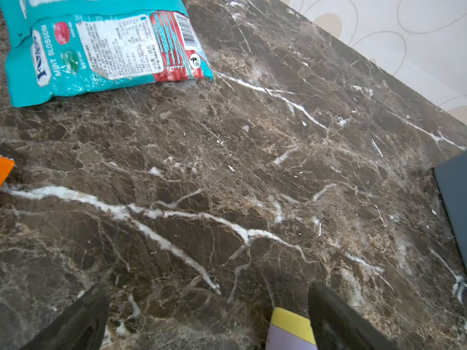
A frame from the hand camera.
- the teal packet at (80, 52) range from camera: 0.158 m
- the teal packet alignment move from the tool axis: left 0.099 m and up 0.100 m
